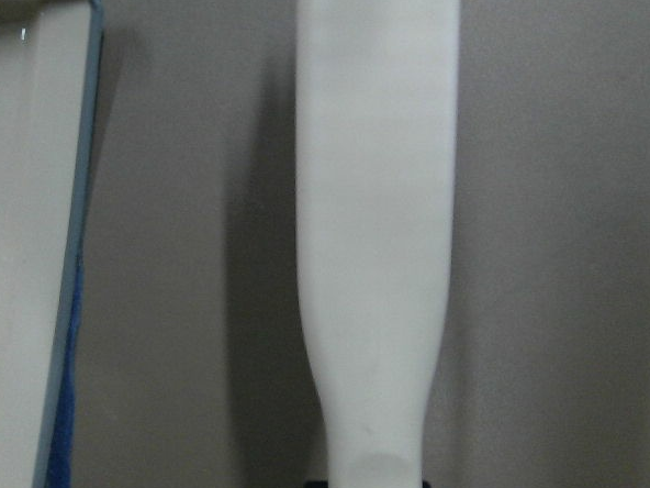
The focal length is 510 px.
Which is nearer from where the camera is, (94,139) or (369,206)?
(369,206)

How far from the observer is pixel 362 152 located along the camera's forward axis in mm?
120

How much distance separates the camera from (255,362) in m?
0.217

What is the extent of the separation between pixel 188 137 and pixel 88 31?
0.195ft

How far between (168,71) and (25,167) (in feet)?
0.235

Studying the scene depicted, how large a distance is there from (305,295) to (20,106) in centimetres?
16.8

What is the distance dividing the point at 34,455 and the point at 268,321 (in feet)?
0.363

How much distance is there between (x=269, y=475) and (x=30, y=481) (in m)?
0.098

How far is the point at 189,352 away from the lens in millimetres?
217

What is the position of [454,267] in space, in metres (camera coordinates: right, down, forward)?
(0.056, 0.010, 0.219)

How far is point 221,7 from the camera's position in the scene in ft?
0.712

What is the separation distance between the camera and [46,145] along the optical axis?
211mm

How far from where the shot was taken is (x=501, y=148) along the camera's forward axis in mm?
220

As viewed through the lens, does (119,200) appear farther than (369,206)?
Yes

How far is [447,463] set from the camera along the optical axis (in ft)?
0.716

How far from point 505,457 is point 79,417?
0.183 metres

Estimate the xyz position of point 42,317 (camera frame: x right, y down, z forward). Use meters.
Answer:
(-0.118, 0.030, 0.211)

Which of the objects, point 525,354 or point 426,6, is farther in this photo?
point 525,354

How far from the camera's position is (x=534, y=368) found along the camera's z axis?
0.720 feet

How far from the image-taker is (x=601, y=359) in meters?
0.220

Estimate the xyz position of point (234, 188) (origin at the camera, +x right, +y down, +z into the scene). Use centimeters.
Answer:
(-3.9, -2.4, 21.7)
